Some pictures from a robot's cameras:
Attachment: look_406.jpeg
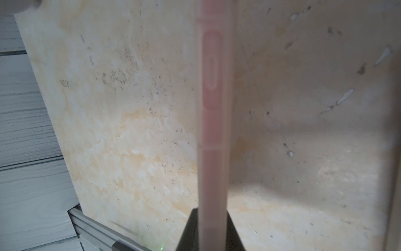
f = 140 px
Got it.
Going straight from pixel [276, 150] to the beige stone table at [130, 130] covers 16.0 cm.
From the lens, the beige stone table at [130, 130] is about 17.2 cm away.
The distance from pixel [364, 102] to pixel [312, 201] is 6.4 cm.
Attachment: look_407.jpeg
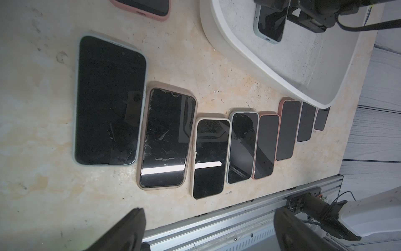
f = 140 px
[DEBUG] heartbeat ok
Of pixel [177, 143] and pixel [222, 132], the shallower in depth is pixel [177, 143].
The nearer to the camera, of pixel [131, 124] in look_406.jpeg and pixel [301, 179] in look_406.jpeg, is pixel [301, 179] in look_406.jpeg.
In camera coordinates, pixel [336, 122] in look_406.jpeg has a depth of 8.0 cm.
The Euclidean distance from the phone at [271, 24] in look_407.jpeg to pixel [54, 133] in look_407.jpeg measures 37.2 cm.
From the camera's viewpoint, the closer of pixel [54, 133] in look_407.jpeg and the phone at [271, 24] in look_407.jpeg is pixel [54, 133] in look_407.jpeg.
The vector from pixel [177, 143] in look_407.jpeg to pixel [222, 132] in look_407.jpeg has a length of 8.9 cm.
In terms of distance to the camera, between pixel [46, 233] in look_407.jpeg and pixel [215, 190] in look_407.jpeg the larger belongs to pixel [215, 190] in look_407.jpeg.
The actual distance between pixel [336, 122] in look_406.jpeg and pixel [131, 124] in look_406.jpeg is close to 18.4 cm.
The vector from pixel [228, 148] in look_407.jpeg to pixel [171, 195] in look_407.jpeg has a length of 13.7 cm.
